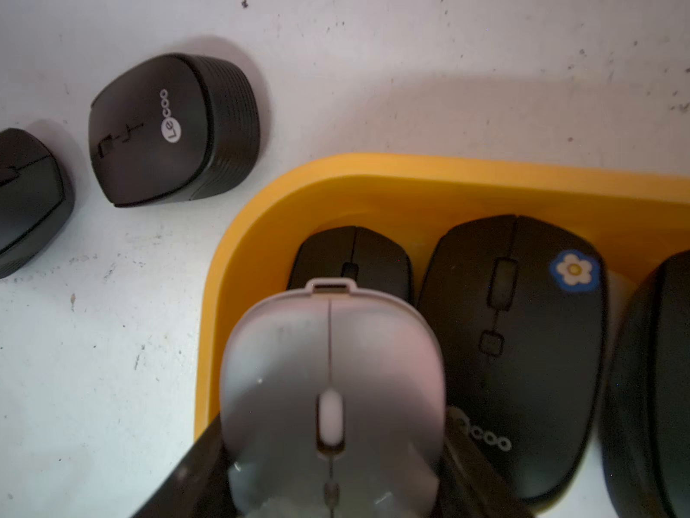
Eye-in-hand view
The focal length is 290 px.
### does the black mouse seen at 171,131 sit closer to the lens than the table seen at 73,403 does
yes

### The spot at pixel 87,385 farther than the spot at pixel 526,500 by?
4.0 inches

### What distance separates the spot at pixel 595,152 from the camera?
5.0 inches

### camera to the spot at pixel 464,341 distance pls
3.8 inches

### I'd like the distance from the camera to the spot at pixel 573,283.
3.6 inches

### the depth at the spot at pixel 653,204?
3.0 inches

